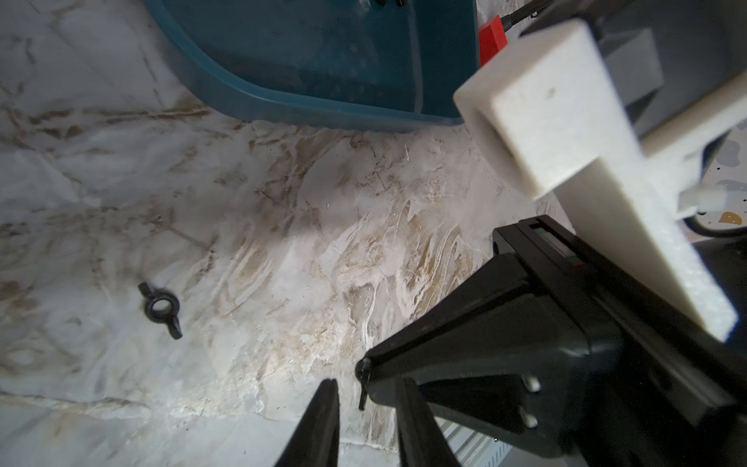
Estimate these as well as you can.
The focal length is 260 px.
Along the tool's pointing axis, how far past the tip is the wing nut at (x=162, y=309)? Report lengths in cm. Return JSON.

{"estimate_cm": 6}

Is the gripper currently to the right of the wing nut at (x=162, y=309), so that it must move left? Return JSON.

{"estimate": true}

